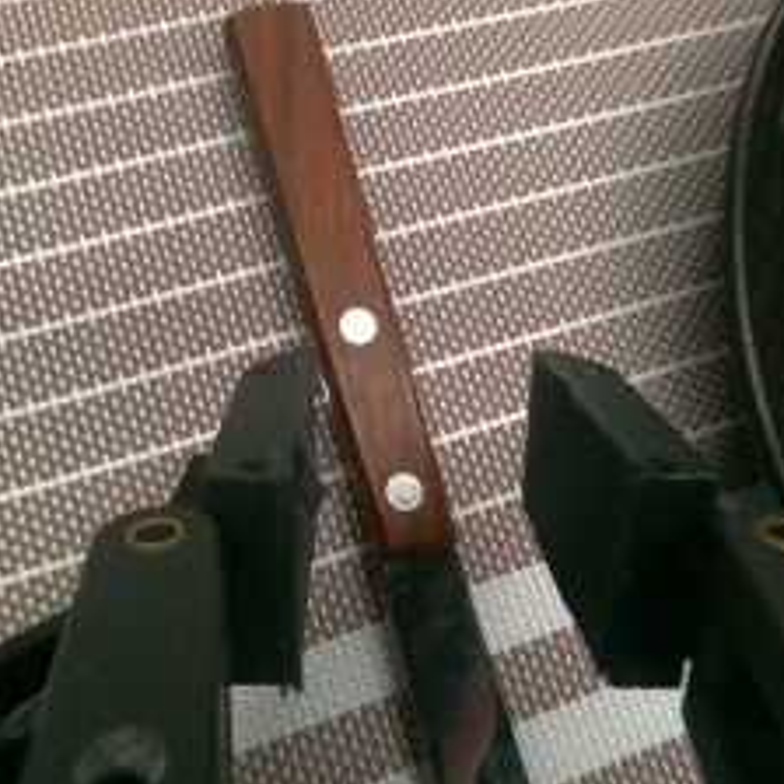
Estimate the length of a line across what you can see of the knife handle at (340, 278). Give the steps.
Real size ≈ 1.4 cm
Opposite edges: (299, 290), (380, 268)
Size in the image = √((380 − 299)² + (290 − 268)²) = 84 px
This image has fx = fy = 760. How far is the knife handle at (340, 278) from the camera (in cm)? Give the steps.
Depth = focal length × real size ÷ size in the image = 760 × 1.4 ÷ 84 = 12.7 cm
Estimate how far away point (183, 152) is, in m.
0.136
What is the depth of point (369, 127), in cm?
14.1
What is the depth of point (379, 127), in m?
0.141
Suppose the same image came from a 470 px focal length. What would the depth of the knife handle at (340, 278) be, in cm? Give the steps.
Depth = focal length × real size ÷ size in the image = 470 × 1.4 ÷ 84 = 7.8 cm
